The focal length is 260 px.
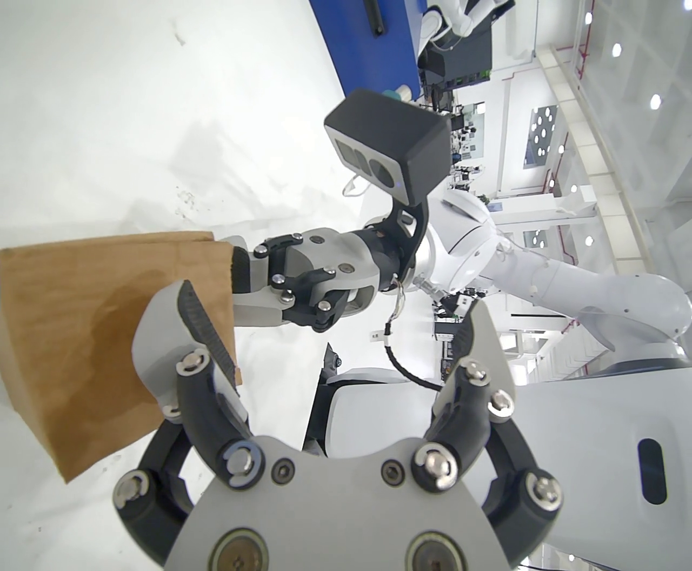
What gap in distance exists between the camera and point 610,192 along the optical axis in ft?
16.436

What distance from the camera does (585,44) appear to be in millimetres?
4743

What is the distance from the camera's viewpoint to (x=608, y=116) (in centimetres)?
471.4

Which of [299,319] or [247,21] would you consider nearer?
[299,319]

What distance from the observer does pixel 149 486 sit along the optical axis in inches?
2.44

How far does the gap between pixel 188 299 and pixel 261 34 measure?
0.351 meters

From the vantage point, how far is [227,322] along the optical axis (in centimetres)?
14.6

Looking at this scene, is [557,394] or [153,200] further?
[557,394]

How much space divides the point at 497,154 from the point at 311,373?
833.5 centimetres

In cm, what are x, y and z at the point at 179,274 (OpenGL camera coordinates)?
(-7.9, 0.9, -12.8)

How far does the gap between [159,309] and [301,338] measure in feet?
0.883

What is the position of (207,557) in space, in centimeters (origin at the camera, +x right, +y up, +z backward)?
(-2.5, -5.1, -4.5)

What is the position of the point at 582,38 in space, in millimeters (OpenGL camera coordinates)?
(5286, 5474, -4720)

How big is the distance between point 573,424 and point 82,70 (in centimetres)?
59.5

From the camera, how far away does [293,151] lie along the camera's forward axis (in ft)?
1.096

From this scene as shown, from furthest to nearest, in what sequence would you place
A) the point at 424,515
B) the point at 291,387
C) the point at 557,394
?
1. the point at 557,394
2. the point at 291,387
3. the point at 424,515

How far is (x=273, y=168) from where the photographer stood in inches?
11.87

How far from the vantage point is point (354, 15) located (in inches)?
15.93

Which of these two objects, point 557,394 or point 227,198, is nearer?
point 227,198

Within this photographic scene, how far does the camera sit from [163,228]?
188mm

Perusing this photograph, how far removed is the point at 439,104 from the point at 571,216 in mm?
3920

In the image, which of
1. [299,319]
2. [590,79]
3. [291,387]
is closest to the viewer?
[299,319]

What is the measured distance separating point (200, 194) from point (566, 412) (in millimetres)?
515
